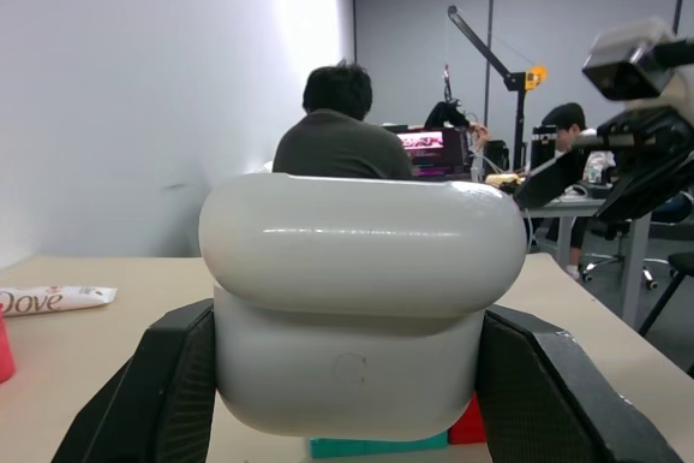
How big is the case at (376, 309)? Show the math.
Actual size ~ 4.9 cm
Endpoints: (214, 302), (483, 314)
Size in the image = sqrt((483 - 214)**2 + (314 - 302)**2) = 269 px
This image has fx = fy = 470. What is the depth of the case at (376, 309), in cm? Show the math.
Depth = focal length * actual size / size in the image = 470 * 4.9 / 269 = 8.6 cm
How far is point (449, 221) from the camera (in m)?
0.07
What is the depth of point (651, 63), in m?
0.25
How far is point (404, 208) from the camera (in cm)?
7.7
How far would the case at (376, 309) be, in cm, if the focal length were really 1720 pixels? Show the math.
Depth = focal length * actual size / size in the image = 1720 * 4.9 / 269 = 31.3 cm
